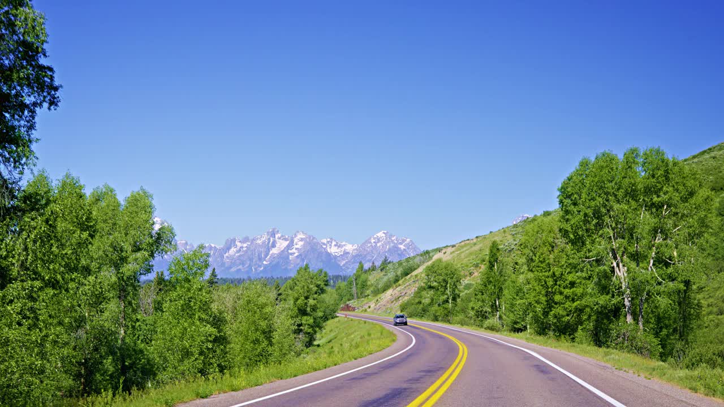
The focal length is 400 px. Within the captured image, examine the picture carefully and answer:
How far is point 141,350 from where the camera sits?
31.2m

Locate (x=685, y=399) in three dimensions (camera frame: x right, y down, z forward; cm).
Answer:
(711, 431, 870)

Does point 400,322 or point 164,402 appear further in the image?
point 400,322

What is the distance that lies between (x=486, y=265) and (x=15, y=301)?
171ft

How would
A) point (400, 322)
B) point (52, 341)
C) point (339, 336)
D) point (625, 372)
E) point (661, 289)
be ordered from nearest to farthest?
point (625, 372), point (52, 341), point (661, 289), point (400, 322), point (339, 336)

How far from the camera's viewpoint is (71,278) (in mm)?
23719

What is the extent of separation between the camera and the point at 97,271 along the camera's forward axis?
93.2 ft

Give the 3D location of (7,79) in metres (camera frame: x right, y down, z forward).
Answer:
(-11.49, -4.01, 12.82)

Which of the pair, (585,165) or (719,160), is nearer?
(585,165)

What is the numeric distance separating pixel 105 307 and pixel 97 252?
448 cm

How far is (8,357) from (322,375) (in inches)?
421

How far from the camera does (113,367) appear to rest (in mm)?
27828

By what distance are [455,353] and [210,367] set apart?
17.2 metres

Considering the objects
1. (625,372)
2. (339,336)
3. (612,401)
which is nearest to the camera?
(612,401)

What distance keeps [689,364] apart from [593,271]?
14.7 metres

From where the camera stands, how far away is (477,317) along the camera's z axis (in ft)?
183

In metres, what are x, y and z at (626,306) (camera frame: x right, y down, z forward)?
(19.29, 7.47, 28.78)

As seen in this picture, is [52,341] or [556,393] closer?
[556,393]

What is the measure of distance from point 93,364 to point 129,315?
24.2 ft

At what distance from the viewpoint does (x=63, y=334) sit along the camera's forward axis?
19781 millimetres

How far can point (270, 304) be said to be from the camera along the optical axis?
39969 millimetres

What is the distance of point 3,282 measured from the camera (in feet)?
51.2

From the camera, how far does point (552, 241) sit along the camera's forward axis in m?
38.0
